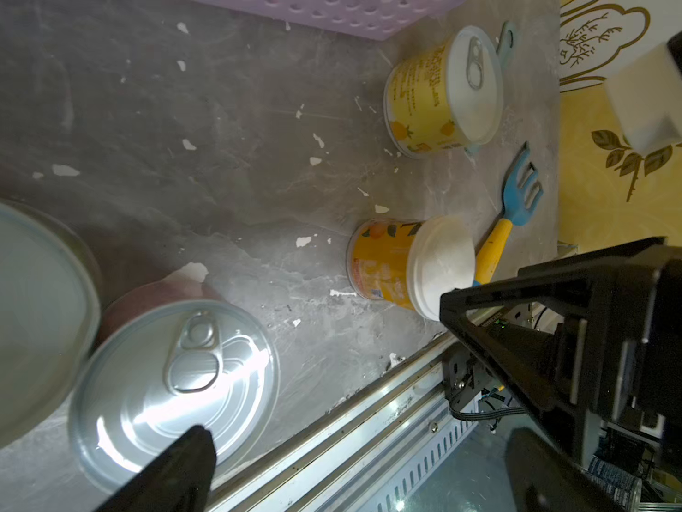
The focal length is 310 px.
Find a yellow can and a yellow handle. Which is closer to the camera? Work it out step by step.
Yellow can: at (443, 91), depth ≈ 21.3 cm
Yellow handle: at (493, 249), depth ≈ 35.6 cm
Depths: 21.3 < 35.6
Answer: yellow can
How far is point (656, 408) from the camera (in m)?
0.098
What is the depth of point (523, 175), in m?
0.410
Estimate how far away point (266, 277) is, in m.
0.206
